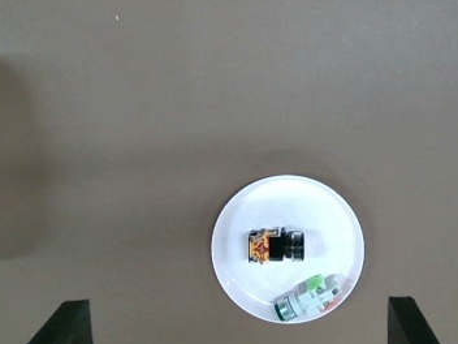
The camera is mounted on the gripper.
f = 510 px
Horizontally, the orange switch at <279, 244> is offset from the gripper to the right.
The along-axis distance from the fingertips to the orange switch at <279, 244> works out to 42.1 centimetres.
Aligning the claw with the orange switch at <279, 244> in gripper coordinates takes 2.3 centimetres to the right and 13.2 centimetres down.
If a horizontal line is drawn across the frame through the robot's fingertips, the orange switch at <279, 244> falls above it.
